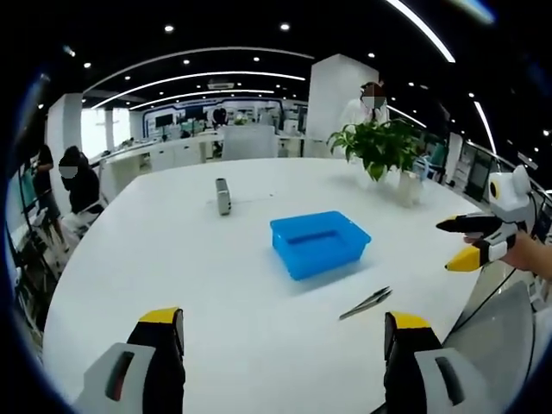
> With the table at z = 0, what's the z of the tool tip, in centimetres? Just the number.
13.0
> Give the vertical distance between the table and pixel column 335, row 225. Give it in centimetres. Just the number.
2.3
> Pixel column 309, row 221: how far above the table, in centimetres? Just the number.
4.2
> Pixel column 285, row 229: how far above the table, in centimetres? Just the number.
3.3
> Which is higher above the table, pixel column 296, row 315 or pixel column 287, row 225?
pixel column 287, row 225
